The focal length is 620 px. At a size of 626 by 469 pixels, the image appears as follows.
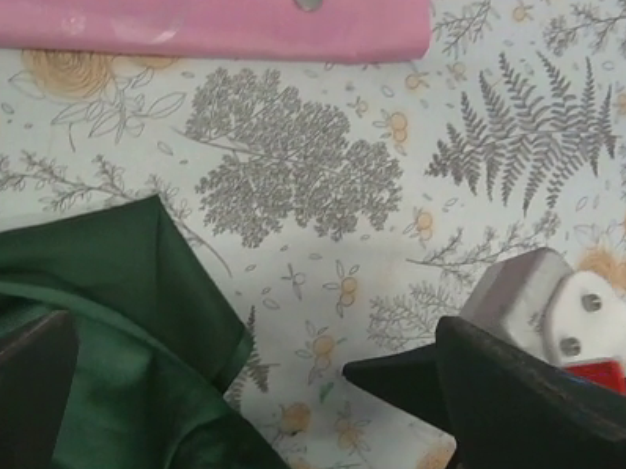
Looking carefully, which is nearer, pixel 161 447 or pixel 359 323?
pixel 161 447

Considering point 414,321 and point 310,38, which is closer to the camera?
point 310,38

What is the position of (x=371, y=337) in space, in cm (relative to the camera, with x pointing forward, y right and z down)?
(36.2, 3.4, 6.0)

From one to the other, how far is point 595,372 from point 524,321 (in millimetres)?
22

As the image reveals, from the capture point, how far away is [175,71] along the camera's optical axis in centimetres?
29.5

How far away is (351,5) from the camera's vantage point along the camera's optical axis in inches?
12.93

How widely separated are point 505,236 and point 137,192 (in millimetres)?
233

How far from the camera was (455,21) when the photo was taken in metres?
0.367

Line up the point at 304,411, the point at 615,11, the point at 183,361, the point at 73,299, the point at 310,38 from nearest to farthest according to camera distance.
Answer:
the point at 73,299 < the point at 183,361 < the point at 310,38 < the point at 304,411 < the point at 615,11

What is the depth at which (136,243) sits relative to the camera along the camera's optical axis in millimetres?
284

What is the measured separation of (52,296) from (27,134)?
0.074 metres

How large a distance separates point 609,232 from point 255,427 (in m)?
0.282

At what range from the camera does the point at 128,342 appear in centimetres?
27.8

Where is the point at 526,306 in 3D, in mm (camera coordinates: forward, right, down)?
(182, 61, 21)

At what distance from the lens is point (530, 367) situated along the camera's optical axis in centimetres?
11.0

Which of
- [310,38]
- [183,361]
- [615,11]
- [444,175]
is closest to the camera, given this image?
[183,361]

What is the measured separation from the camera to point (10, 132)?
0.264 meters

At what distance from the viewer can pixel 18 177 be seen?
0.266 meters

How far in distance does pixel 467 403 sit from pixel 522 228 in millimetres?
297

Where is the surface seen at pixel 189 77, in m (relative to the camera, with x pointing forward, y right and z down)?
(0.299, -0.060, -0.076)

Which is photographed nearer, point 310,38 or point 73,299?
point 73,299

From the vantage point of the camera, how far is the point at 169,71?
294mm

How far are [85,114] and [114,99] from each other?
0.015m
